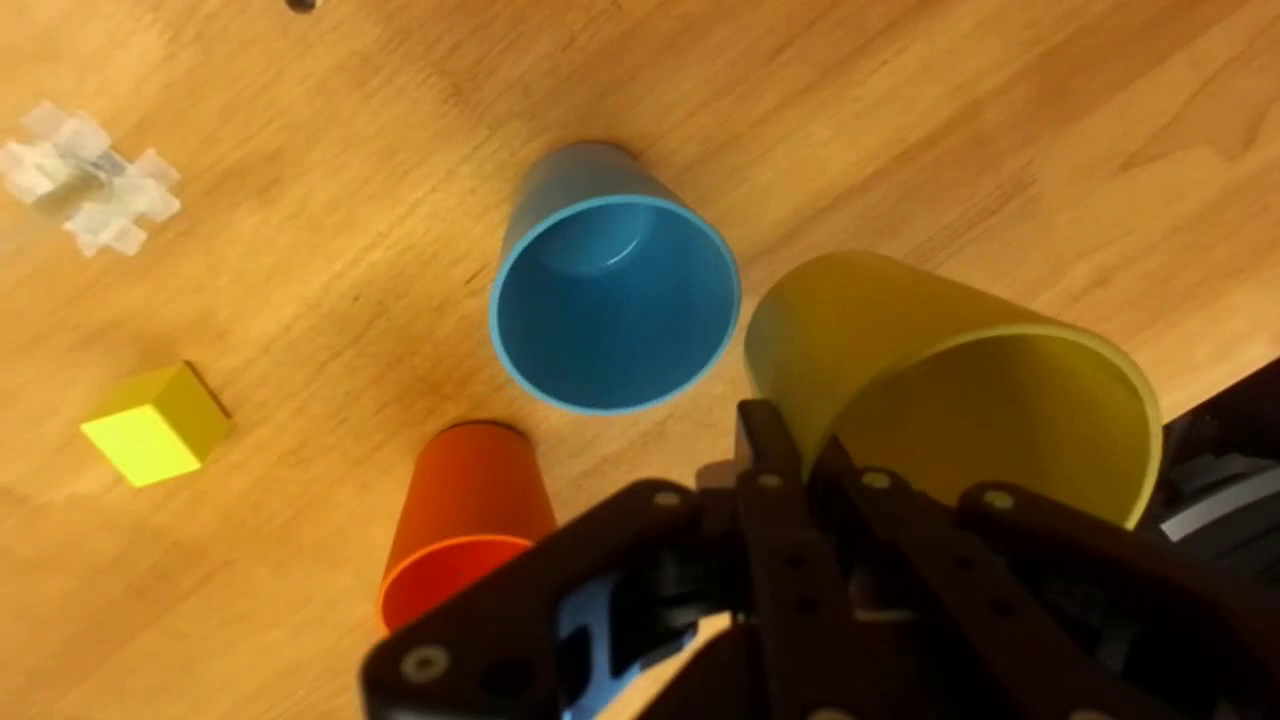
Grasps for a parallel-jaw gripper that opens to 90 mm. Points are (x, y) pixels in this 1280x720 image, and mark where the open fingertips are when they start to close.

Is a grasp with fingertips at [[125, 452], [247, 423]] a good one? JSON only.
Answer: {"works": true}

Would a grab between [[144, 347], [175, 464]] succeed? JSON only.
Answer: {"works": true}

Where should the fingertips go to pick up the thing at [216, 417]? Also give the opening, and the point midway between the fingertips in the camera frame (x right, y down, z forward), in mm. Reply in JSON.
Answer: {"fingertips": [[85, 335], [207, 482]], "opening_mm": 81, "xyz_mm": [-200, 21, 299]}

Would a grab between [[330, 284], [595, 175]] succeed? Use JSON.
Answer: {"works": false, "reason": "finger_hits_object"}

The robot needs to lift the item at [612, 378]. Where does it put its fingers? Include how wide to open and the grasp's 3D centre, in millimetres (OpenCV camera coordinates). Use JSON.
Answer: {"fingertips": [[473, 311], [735, 230]], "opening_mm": 90, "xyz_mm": [-13, -30, 241]}

